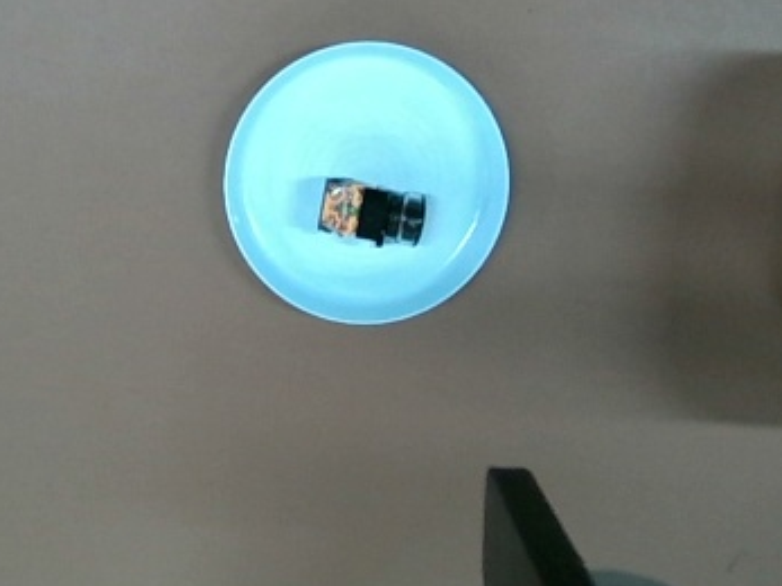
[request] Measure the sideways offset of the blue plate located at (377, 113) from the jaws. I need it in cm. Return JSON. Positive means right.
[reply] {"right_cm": 7.3}
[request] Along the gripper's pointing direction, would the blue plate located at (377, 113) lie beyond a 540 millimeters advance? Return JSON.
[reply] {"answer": false}
